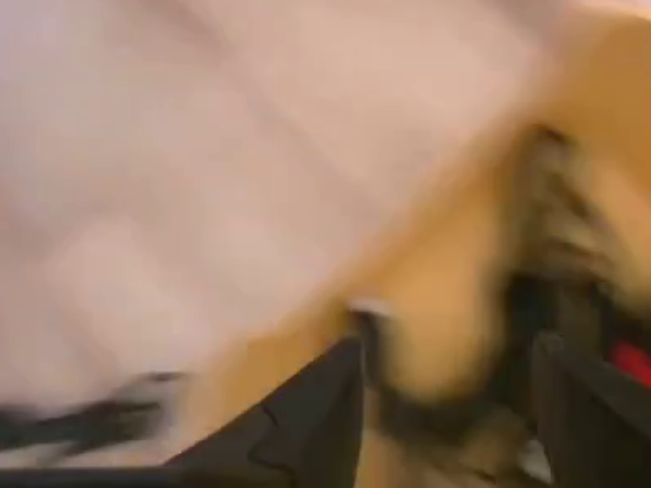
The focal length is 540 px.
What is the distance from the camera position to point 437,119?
0.25m

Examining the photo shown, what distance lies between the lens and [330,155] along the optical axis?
25.8 centimetres

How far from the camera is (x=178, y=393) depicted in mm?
251

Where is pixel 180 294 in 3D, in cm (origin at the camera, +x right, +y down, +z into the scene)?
(-6.6, 2.4, 25.8)

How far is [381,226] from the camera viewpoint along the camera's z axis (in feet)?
0.81

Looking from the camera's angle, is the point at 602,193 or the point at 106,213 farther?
the point at 106,213

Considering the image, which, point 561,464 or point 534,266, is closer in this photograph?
point 561,464

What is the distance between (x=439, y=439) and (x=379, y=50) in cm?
18.3

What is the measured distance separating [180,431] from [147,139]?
0.14 m

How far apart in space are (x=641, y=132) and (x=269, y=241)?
16.8 centimetres

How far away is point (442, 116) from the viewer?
0.25m

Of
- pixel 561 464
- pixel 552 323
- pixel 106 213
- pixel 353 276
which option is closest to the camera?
pixel 561 464

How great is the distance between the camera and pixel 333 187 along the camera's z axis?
255mm

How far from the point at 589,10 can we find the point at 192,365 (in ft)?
0.83

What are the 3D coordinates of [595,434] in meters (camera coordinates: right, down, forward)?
(0.040, 0.028, 0.072)

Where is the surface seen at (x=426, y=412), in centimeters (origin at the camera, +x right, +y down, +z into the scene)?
(4.2, 7.1, 21.7)

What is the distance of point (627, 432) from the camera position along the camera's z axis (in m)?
0.06

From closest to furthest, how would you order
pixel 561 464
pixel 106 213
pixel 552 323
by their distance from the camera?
1. pixel 561 464
2. pixel 552 323
3. pixel 106 213

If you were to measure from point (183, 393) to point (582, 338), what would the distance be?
0.580ft

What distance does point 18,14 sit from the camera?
0.973 ft

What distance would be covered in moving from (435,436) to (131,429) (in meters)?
0.14

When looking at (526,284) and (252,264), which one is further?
(252,264)

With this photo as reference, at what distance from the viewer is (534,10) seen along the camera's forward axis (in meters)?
0.25
